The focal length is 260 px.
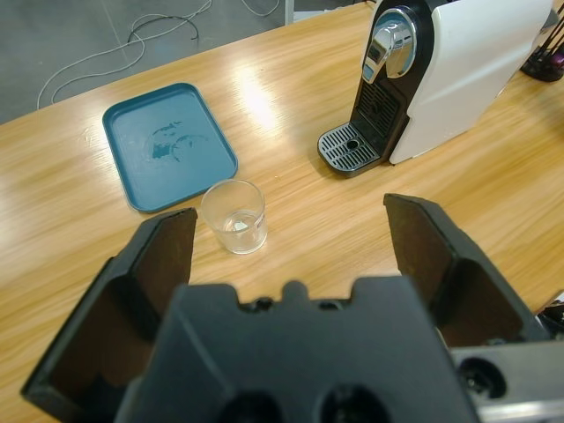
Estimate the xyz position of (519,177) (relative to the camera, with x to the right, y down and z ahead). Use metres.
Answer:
(0.371, -0.082, 0.414)

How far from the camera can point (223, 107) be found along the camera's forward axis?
472 mm

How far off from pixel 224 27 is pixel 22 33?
5.116ft

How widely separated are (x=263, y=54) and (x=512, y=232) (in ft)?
1.780

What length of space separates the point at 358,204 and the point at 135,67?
1892 millimetres

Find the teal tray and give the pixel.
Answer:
(166, 144)

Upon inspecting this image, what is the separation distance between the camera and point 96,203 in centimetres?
39.2

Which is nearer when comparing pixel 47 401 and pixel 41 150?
pixel 47 401

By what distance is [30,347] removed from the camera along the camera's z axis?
31.1 cm

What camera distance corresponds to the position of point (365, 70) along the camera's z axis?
29.9 centimetres

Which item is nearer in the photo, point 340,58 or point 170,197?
point 170,197

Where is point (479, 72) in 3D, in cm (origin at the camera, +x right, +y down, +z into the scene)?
(23.1, -18.7, 31.0)

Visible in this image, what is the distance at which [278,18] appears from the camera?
5.997 ft

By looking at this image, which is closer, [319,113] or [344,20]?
[319,113]

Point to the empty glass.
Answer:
(234, 216)

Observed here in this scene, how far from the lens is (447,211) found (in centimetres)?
39.0

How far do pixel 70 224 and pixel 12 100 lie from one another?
1948 mm

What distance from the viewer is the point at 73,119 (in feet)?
1.499

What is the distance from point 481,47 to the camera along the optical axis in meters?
0.273
